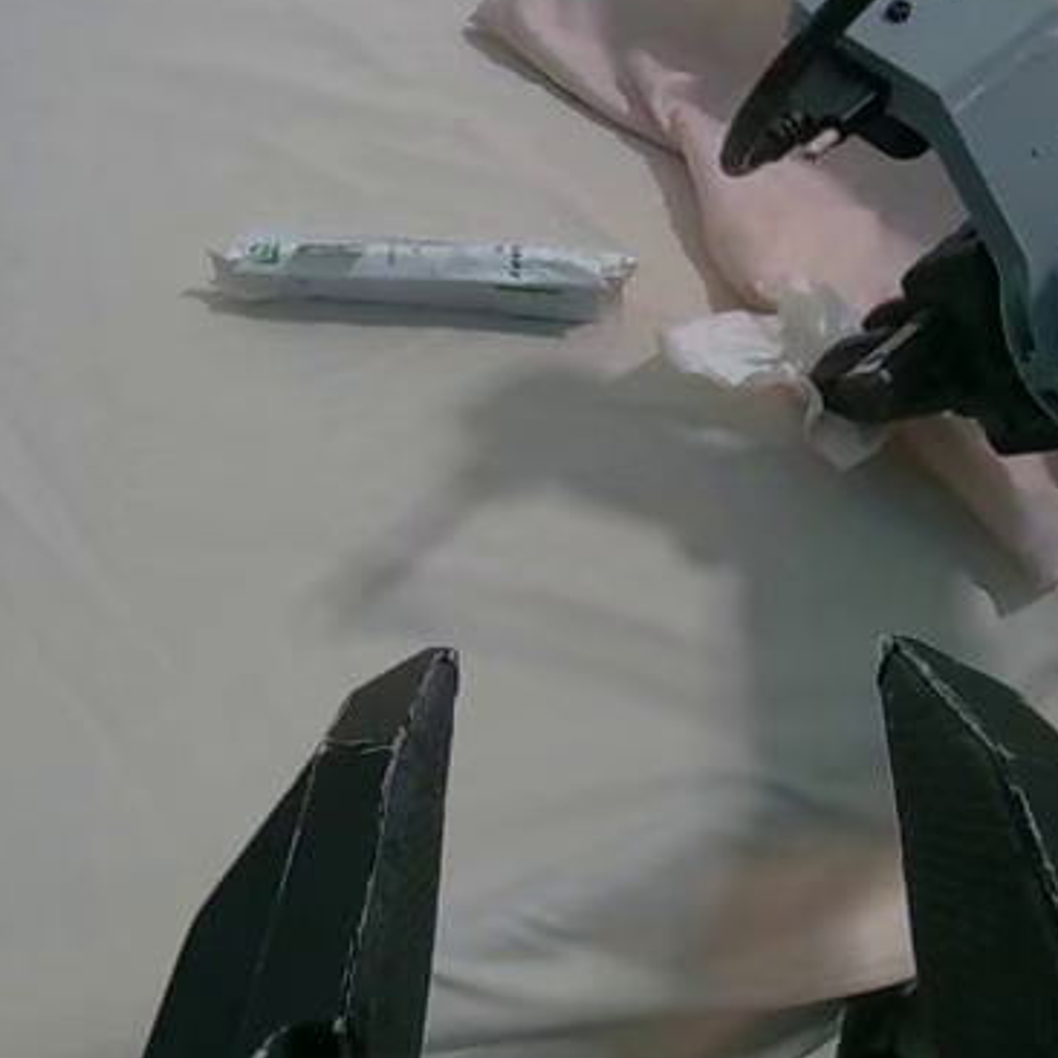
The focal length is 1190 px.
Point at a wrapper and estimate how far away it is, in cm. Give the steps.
Position in the image: (417, 276)
Edges: (211, 266), (621, 288)
Span in pixels = √((621 − 211)² + (288 − 266)²) = 411 px
True span ≈ 14.1 cm
Distance from the camera = focal length × true span / span in pixels = 1190 × 14.1 / 411 = 40.8 cm
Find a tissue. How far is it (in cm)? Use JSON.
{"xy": [747, 348], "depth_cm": 38.5}
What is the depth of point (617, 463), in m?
0.365
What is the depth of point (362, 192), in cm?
46.9
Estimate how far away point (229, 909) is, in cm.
7.6
